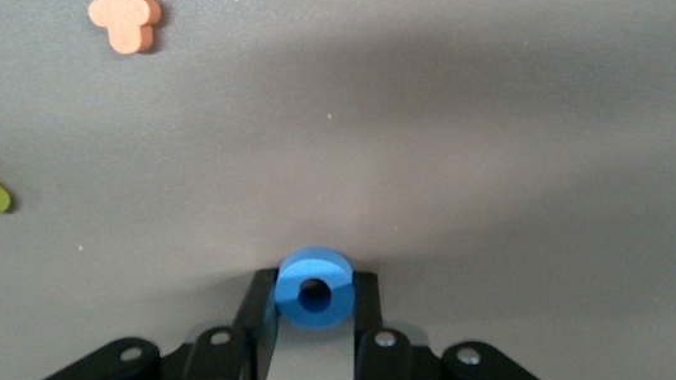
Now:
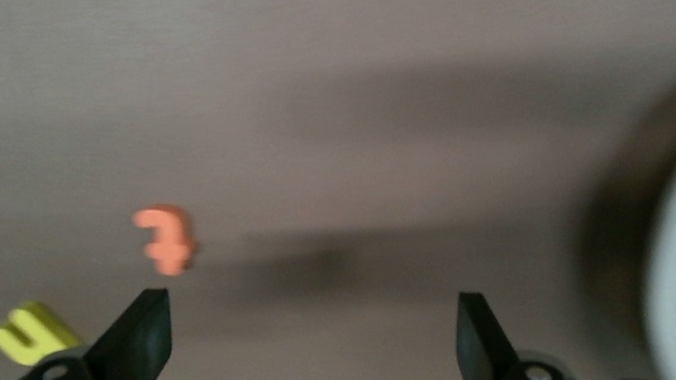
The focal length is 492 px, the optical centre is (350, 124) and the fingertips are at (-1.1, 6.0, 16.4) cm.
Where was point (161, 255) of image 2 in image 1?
[110, 20]
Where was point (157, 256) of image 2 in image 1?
[104, 22]
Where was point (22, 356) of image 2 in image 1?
out of view
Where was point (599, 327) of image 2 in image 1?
out of view
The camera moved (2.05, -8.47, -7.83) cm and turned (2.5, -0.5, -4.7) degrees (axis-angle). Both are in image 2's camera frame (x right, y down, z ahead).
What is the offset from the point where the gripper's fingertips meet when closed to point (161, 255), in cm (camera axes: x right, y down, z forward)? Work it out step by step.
In image 1: (110, 20)
Lens distortion: small
Without the rotation = (110, 20) rotated by (-2.5, 0.5, 4.7) degrees = (126, 24)
Disparity in y = 24 - 255 = -231 px
Pixels from centre = 24 - 124 = -100 px
Depth = (focal length × move down - pixels from centre × move ahead) / disparity = (492 × (-8.47) - (-100) × (-7.83)) / (-231) = (-4167.24 - 783) / (-231) = -4950.24 / (-231) = 21.4 cm
Right of the camera = (x - centre x) × depth / focal length = (161 - 350) × 21.4 / 492 = -8.2 cm
Down from the camera = (y - centre y) × depth / focal length = (255 - 124) × 21.4 / 492 = 5.7 cm
Offset = (right, down, depth) - fingertips = (-8.2, 5.7, 21.4) - (-1.1, 6.0, 16.4) = (-7.1, -0.3, 5.0) cm
Between the fingers? no
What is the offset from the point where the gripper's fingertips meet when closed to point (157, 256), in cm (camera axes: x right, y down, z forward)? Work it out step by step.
In image 1: (104, 22)
Lens distortion: small
Without the rotation = (104, 22) rotated by (-2.5, 0.5, 4.7) degrees = (120, 25)
Disparity in y = 25 - 256 = -231 px
Pixels from centre = 25 - 124 = -99 px
Depth = (focal length × move down - pixels from centre × move ahead) / disparity = (492 × (-8.47) - (-99) × (-7.83)) / (-231) = (-4167.24 - 775.17) / (-231) = -4942.41 / (-231) = 21.4 cm
Right of the camera = (x - centre x) × depth / focal length = (157 - 350) × 21.4 / 492 = -8.4 cm
Down from the camera = (y - centre y) × depth / focal length = (256 - 124) × 21.4 / 492 = 5.7 cm
Offset = (right, down, depth) - fingertips = (-8.4, 5.7, 21.4) - (-1.1, 6.0, 16.4) = (-7.3, -0.3, 5.0) cm
Between the fingers? no
